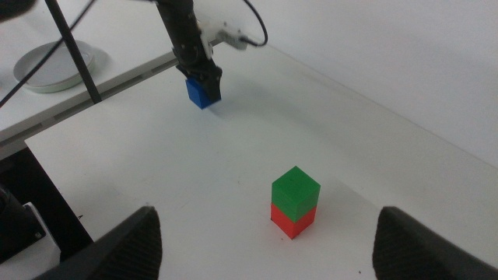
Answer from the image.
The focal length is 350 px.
<question>Quick one: depth of the green cube at pixel (294, 187)?</question>
<answer>19.4 inches</answer>
<question>So is the green cube at pixel (294, 187) left of the fingers, or right of them?</question>
<answer>right</answer>
